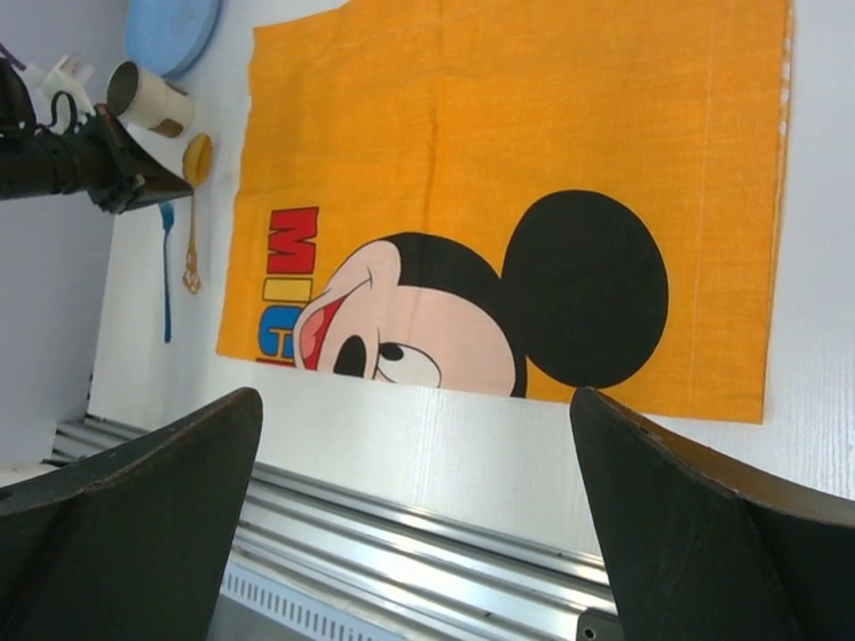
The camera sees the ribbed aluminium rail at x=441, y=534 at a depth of 18.4 in.
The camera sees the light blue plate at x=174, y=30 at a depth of 29.7 in.
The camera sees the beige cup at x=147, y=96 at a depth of 25.9 in.
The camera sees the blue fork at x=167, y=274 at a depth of 28.0 in.
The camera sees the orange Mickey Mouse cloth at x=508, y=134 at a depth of 18.5 in.
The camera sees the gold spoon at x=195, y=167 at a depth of 27.4 in.
